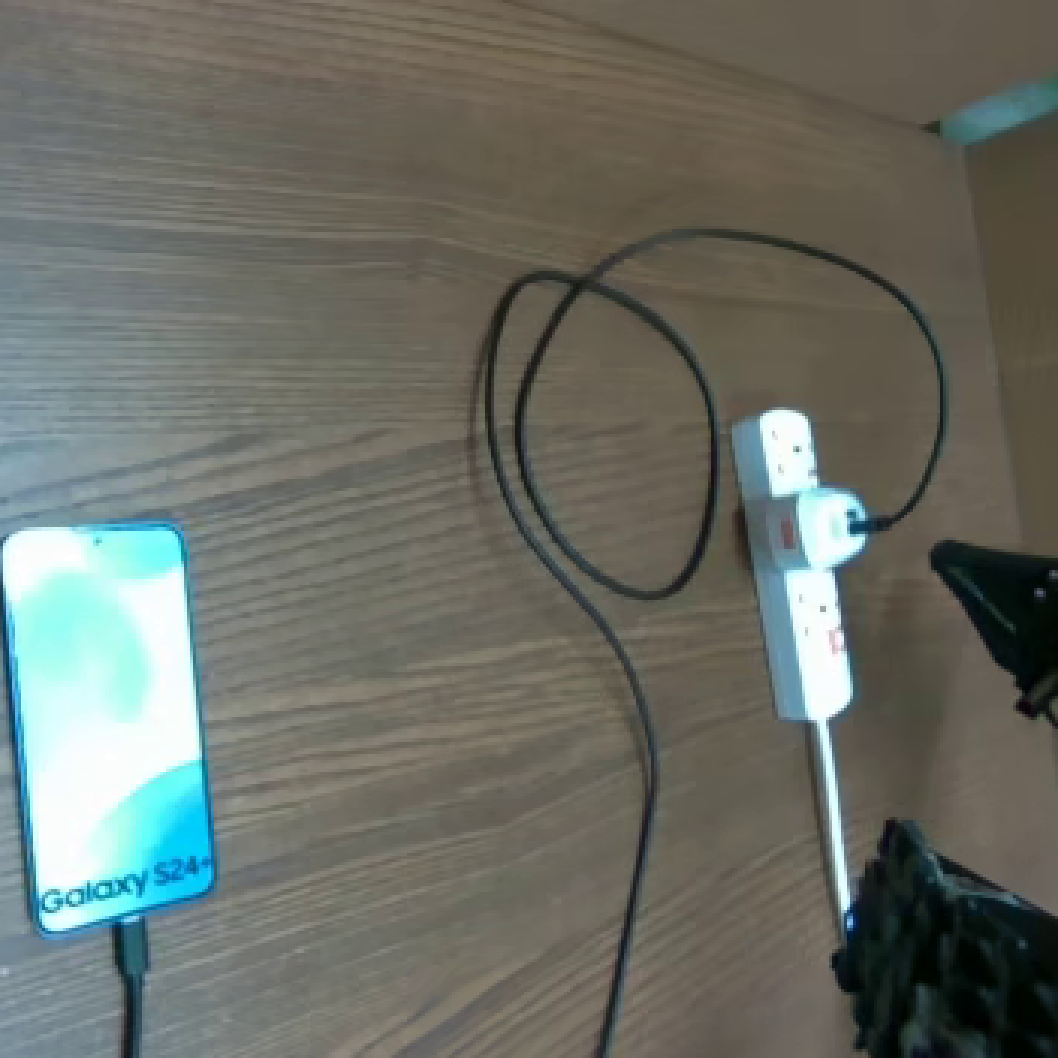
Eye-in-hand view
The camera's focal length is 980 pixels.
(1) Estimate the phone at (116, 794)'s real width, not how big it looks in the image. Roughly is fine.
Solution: I'd estimate 7 cm.
